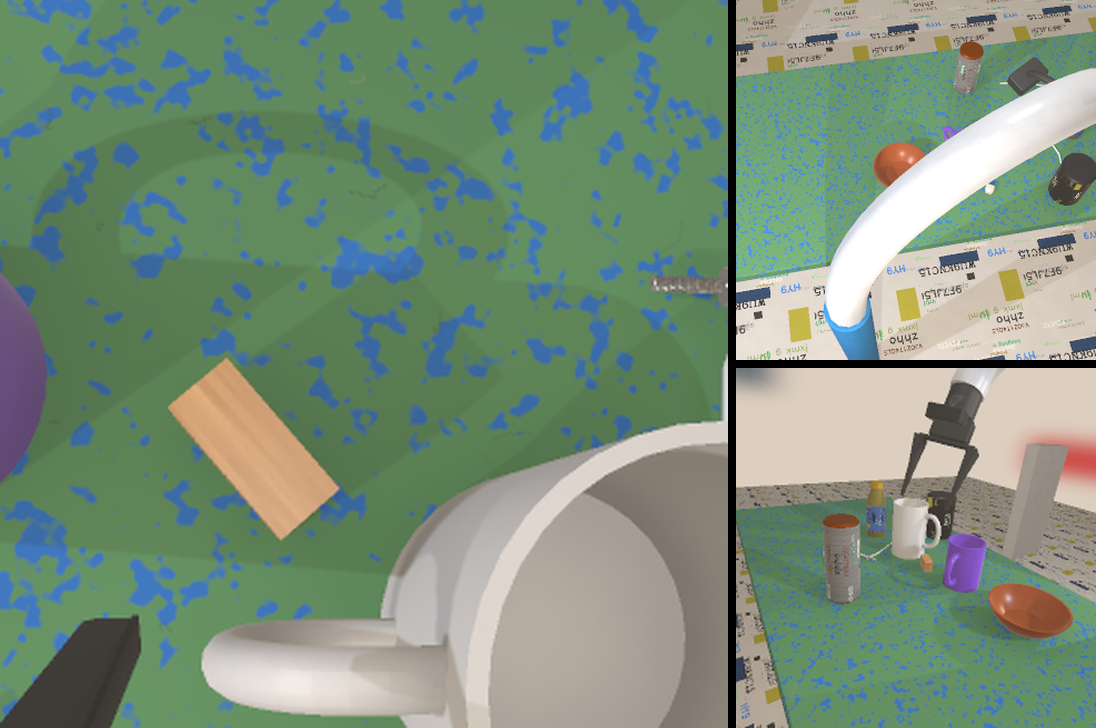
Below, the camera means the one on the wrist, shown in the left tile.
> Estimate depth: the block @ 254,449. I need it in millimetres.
248 mm.
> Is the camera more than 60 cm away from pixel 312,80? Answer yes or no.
No.
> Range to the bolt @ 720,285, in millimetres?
278 mm.
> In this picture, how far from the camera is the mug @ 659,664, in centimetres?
26.5 cm.
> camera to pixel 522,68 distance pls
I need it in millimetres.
289 mm.
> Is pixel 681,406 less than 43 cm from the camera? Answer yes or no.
Yes.
